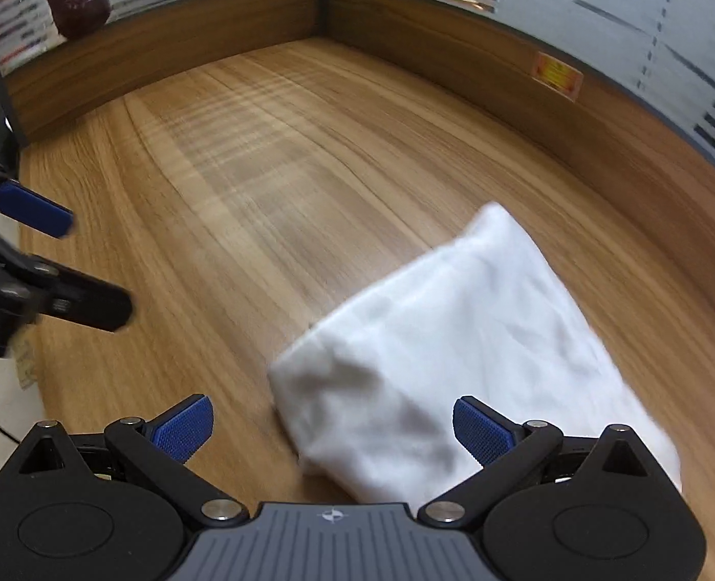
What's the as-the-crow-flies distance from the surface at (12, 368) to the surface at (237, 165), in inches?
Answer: Straight line: 11.1 inches.
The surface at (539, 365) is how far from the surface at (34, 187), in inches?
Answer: That's roughly 21.2 inches.
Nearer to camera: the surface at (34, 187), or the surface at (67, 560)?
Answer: Should be the surface at (67, 560).
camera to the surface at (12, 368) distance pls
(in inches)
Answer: Close to 8.2 inches.
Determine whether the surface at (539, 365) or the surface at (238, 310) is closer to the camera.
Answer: The surface at (539, 365) is nearer.
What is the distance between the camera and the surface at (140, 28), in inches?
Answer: I'd estimate 15.6 inches.
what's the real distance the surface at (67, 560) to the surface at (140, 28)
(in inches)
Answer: The distance is about 24.7 inches.
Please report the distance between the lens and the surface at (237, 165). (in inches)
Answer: 13.8 inches from the camera.
